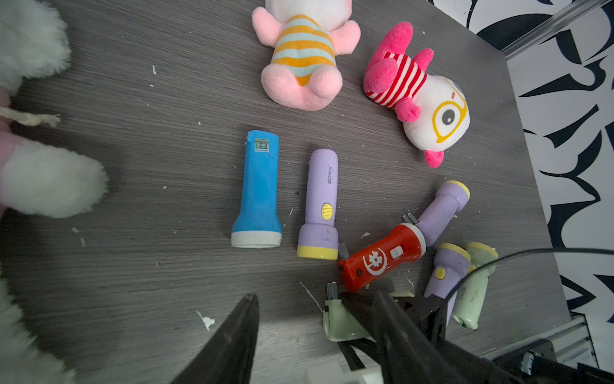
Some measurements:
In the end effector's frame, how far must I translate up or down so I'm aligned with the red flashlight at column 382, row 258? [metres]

down 0.104m

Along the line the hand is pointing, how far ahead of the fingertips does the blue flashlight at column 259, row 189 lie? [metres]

0.125m

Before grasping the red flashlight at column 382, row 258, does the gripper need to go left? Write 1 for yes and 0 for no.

0

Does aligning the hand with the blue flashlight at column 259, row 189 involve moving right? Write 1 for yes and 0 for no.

0

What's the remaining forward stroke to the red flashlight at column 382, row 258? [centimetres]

13.2cm

